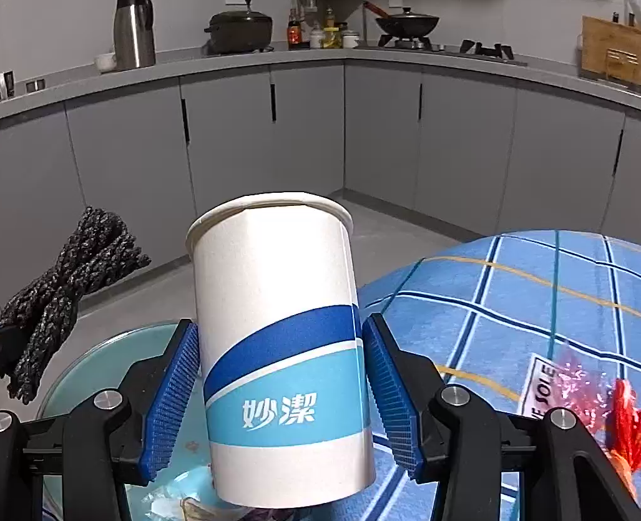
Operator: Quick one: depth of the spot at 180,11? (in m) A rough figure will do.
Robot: 1.45
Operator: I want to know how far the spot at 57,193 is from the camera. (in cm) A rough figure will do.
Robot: 92
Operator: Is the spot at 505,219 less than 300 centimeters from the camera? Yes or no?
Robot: Yes.
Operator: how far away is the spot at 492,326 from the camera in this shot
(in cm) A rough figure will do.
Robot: 30
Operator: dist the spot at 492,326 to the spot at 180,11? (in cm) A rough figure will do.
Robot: 185
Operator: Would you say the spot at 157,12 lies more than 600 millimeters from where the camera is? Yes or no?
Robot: Yes.
